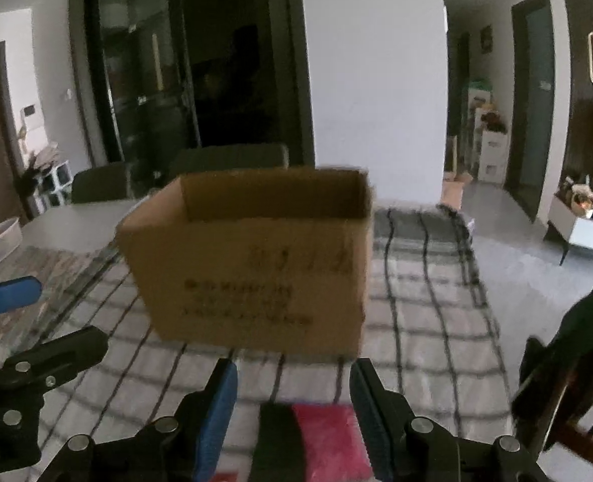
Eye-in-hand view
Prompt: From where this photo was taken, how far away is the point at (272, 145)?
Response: Around 746 mm.

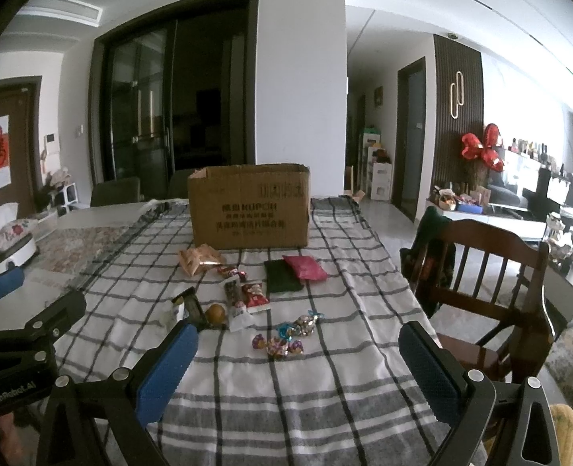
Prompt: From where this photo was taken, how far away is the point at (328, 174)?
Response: Around 1594 mm.

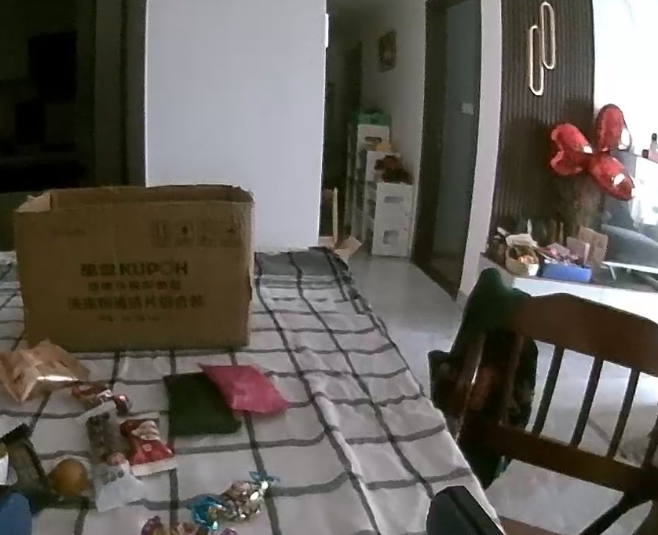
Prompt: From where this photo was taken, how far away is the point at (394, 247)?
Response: Around 3867 mm.

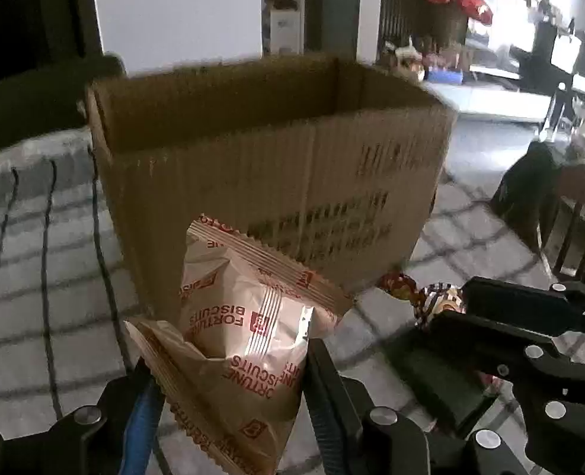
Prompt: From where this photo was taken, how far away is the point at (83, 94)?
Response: Around 530 mm.

